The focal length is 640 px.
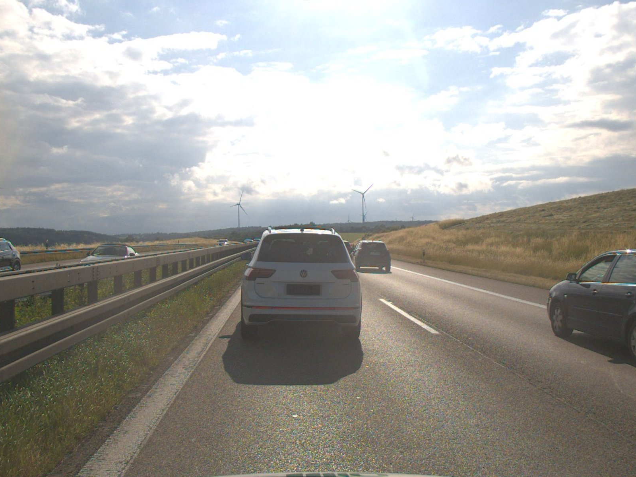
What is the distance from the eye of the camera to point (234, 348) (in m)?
8.94

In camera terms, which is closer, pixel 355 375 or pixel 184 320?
pixel 355 375

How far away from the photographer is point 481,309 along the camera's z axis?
14422 mm

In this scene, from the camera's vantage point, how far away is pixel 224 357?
27.2 feet

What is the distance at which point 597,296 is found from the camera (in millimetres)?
9588

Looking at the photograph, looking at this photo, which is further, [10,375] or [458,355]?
[458,355]

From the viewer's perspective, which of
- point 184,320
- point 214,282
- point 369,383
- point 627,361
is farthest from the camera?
point 214,282

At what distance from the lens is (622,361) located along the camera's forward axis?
27.6 ft

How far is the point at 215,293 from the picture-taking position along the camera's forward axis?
52.8 ft

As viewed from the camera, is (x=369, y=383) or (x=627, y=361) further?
(x=627, y=361)

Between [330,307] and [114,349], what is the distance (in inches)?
121

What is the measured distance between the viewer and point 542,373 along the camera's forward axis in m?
7.56

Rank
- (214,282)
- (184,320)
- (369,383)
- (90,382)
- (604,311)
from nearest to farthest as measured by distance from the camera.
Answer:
(90,382) → (369,383) → (604,311) → (184,320) → (214,282)

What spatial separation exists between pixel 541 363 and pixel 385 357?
76.1 inches

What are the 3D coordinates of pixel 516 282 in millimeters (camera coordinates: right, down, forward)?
(7948, 1679, 25920)

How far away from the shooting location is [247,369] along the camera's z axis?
8.07 m

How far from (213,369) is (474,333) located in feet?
16.6

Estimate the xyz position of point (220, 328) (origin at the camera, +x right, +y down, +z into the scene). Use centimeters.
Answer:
(-167, 146, 1098)

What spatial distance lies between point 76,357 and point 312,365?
2.75 meters

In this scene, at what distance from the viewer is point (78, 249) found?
50.1m

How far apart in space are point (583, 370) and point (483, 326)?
3.80 metres

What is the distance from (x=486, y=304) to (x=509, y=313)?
1.89 m

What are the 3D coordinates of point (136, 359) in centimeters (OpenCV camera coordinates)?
(-207, 131, 729)
